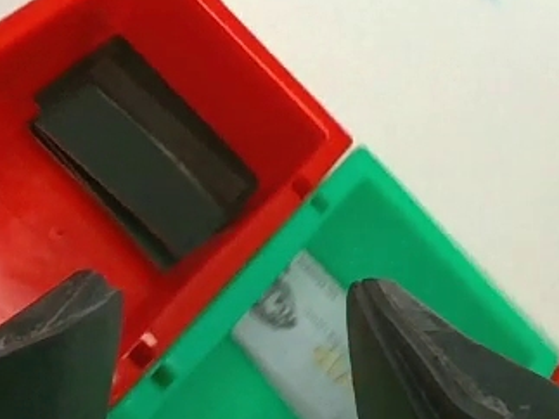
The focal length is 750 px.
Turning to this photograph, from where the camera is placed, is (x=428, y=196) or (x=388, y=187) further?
(x=428, y=196)

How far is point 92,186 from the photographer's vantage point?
1.009 feet

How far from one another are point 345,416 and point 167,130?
0.147 metres

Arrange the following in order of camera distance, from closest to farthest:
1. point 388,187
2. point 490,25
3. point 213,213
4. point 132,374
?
point 132,374, point 388,187, point 213,213, point 490,25

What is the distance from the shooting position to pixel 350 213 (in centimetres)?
30.6

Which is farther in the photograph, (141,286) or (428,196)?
(428,196)

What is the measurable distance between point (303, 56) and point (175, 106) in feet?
0.318

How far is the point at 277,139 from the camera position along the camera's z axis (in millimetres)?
313

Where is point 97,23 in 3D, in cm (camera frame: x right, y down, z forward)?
(-7.4, -7.6, 29.9)

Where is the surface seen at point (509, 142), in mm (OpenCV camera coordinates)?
(132, -39, 437)

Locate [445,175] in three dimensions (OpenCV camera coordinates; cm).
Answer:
(9.0, -1.8, 41.0)

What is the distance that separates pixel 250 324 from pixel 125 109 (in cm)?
10.6

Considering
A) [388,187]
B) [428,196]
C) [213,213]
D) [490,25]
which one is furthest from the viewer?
[490,25]

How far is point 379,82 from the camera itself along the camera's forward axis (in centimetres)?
41.4

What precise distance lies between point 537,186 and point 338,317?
0.174m

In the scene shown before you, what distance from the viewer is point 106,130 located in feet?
1.032

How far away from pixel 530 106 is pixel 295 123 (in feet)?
0.694

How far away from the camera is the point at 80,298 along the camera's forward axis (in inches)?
4.91

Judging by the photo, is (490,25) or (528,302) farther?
(490,25)

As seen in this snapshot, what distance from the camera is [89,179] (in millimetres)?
308

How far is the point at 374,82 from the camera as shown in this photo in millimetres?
413

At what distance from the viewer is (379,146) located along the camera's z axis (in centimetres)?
40.0

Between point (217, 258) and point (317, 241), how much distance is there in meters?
0.064
